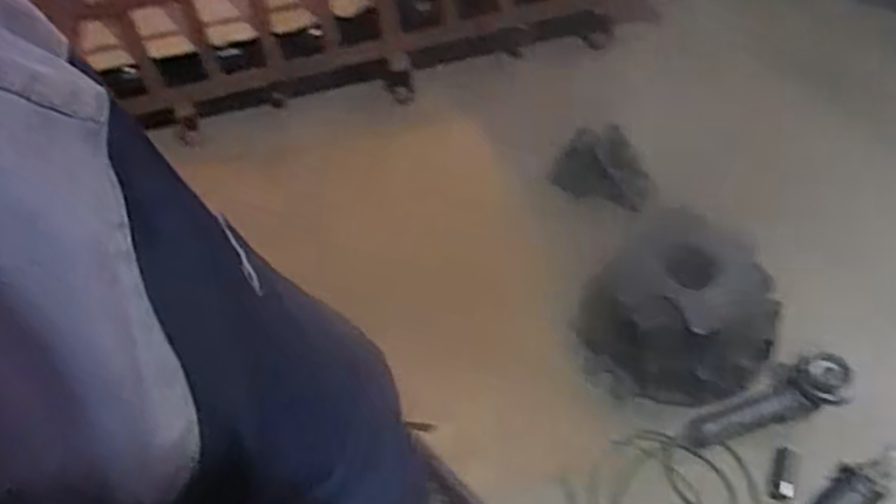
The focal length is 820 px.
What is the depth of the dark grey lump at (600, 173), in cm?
179.9
